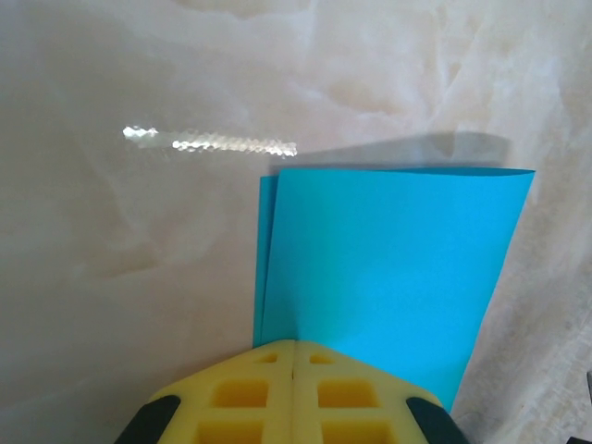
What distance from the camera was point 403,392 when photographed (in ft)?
0.21

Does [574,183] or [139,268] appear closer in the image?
[139,268]

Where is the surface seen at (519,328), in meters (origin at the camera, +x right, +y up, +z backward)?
(0.113, -0.051, -0.178)

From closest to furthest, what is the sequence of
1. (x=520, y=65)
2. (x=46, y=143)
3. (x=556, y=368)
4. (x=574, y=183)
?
(x=46, y=143), (x=520, y=65), (x=574, y=183), (x=556, y=368)

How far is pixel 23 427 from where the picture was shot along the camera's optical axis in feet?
0.19

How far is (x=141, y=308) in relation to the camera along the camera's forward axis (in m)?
0.06

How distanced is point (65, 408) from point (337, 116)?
0.07 meters

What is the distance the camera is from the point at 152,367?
2.70 inches

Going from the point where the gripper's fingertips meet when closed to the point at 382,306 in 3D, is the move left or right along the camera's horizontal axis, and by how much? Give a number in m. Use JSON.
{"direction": "right", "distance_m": 0.024}

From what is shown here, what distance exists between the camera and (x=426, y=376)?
0.13 m

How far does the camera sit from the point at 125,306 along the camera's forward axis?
6.2 centimetres

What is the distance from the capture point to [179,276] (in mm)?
66

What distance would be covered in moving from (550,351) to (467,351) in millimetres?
125

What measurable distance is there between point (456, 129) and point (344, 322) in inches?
2.34

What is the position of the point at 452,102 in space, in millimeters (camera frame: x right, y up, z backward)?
(42, 32, -93)

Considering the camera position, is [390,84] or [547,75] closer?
[390,84]

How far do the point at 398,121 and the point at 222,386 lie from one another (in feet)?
0.23

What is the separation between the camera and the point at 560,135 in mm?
134

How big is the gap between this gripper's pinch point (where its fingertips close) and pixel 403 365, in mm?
44

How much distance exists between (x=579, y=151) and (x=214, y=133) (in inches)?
6.31

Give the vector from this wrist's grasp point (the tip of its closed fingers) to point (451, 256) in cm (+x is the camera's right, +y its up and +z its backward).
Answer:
(4.8, 2.5, -1.5)

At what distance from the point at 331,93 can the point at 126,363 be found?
0.06 meters

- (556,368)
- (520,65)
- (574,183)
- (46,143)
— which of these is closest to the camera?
(46,143)

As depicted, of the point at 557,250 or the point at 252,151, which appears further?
the point at 557,250

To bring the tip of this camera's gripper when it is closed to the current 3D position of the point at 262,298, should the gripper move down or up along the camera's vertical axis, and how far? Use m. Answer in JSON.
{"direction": "up", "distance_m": 0.019}

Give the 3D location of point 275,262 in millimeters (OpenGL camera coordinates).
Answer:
(-3, -8, -75)

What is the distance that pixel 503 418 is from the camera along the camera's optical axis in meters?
0.21
